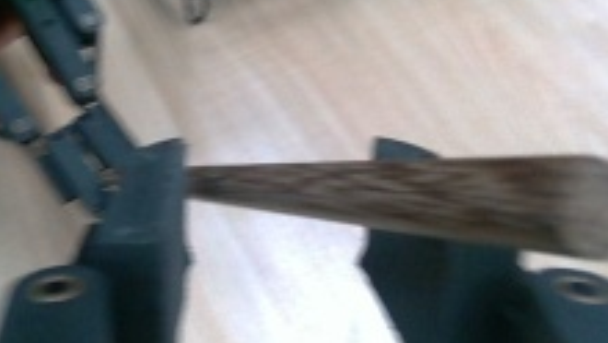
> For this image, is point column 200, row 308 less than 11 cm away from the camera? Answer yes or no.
no
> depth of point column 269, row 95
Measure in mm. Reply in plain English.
From the viewpoint of this photo, point column 269, row 95 is 308 mm away.
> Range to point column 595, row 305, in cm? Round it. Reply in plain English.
From where the picture was taken, point column 595, row 305 is about 8 cm away.
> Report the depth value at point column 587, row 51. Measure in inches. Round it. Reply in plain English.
Looking through the camera, point column 587, row 51 is about 13 in away.
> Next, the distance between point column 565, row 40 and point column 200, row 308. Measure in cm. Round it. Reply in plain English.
Taking depth into account, point column 565, row 40 and point column 200, row 308 are 24 cm apart.
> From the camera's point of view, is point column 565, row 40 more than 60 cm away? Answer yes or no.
no
